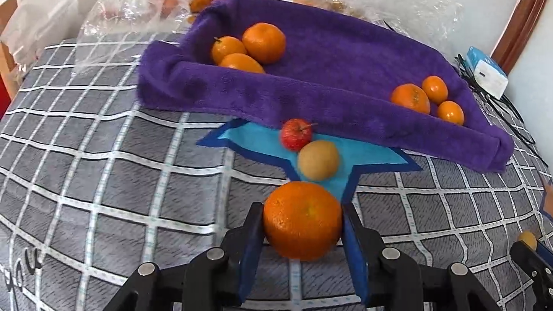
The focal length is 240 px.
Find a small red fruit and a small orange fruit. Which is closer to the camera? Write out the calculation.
Small red fruit: pixel (296, 133), depth ≈ 15.6 cm
Small orange fruit: pixel (302, 215), depth ≈ 10.2 cm
Depths: 10.2 < 15.6
Answer: small orange fruit
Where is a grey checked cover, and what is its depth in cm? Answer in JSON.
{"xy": [109, 184], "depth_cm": 11.1}
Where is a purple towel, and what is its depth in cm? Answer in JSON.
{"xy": [336, 76], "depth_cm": 23.5}
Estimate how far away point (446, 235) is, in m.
0.146
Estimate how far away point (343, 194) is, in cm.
15.4
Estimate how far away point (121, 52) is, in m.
0.192
